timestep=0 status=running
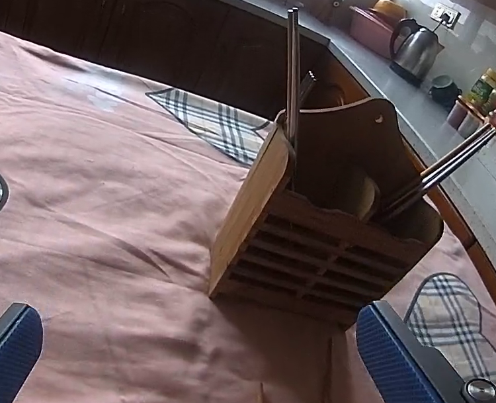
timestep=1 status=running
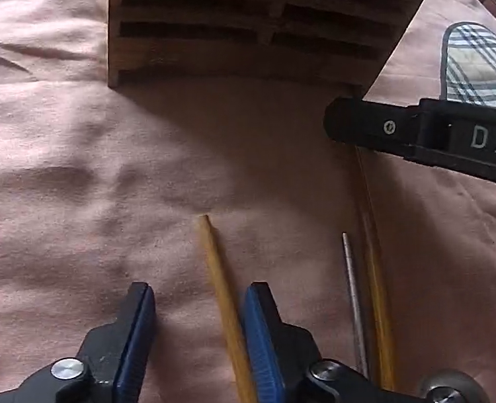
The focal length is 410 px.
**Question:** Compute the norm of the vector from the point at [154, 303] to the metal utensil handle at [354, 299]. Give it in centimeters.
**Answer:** 7.0

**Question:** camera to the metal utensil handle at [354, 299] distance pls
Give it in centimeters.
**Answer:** 14.0

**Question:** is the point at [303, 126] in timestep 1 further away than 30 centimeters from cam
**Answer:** nope

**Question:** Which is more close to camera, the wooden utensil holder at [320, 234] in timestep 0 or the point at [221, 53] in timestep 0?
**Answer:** wooden utensil holder at [320, 234] in timestep 0

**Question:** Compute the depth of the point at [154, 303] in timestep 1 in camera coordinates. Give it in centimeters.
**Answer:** 11.7

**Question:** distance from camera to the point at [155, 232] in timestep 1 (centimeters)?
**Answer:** 13.5

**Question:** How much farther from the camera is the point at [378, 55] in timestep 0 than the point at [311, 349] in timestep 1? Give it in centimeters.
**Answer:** 147.7

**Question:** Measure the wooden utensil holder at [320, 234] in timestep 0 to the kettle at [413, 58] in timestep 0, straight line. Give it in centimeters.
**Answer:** 138.0

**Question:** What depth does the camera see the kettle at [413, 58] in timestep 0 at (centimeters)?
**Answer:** 140.0

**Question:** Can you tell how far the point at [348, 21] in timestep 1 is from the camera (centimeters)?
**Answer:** 17.2

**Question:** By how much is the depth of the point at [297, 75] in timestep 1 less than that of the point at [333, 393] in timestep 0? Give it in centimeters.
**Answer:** 10.0

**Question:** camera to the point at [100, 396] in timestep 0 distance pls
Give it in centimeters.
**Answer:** 21.2

